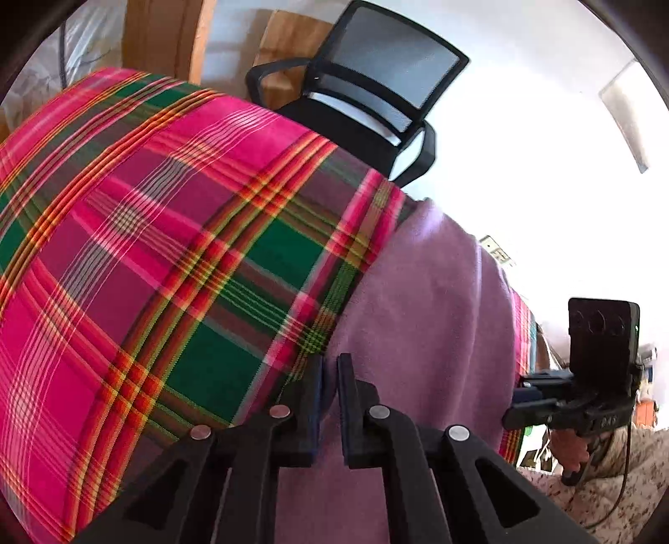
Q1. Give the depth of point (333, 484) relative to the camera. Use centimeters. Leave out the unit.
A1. 10.1

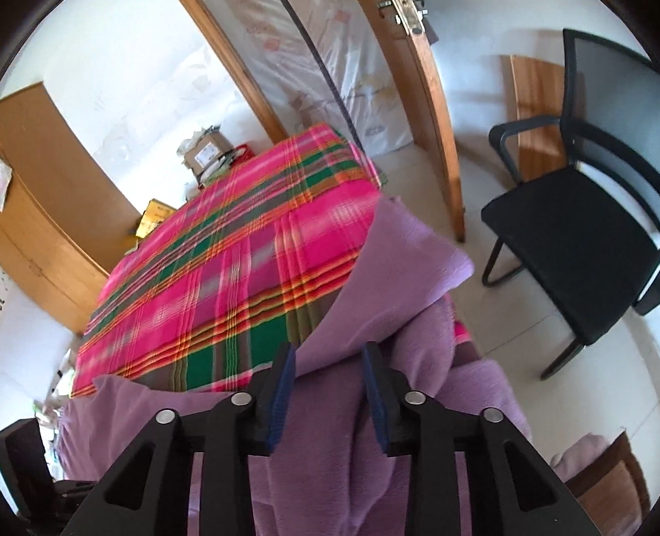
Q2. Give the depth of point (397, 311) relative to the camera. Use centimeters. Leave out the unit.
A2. 12.8

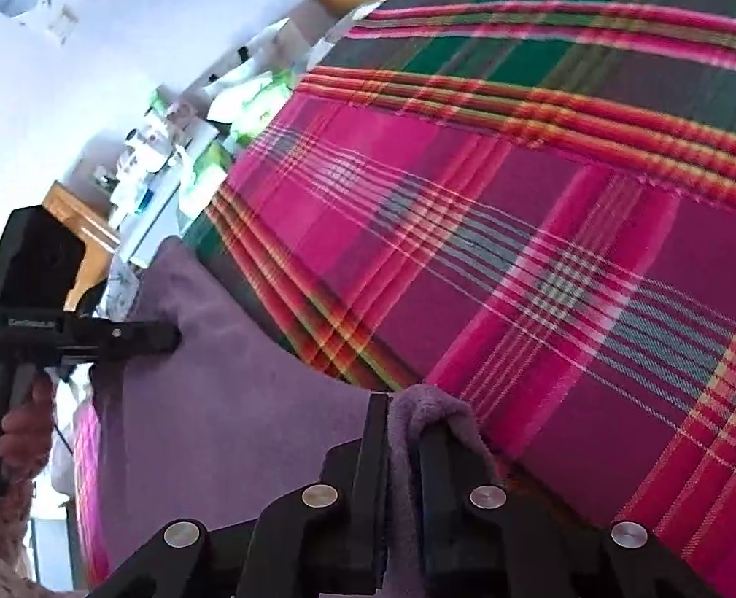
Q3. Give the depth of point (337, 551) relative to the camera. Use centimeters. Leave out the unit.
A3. 7.2

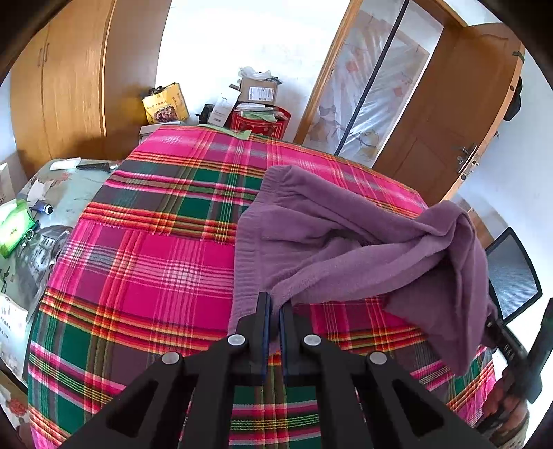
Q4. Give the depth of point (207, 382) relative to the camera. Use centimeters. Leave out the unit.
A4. 5.4

